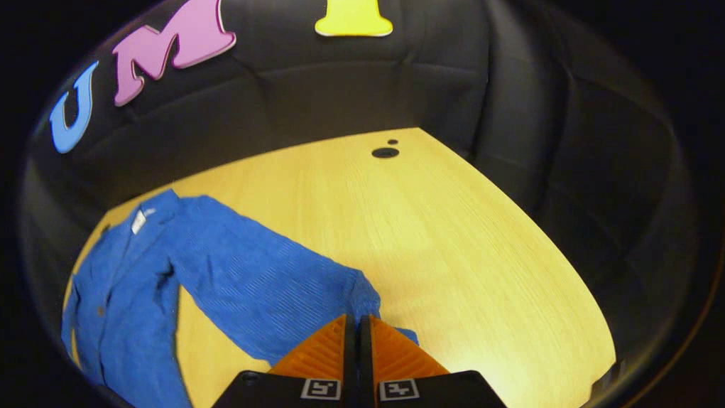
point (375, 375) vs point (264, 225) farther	Point (264, 225).
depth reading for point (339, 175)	38.2 cm.
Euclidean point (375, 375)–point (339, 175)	34.4 cm.
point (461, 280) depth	19.4 cm.
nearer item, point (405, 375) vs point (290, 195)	Point (405, 375).
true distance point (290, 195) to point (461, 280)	27.7 cm.
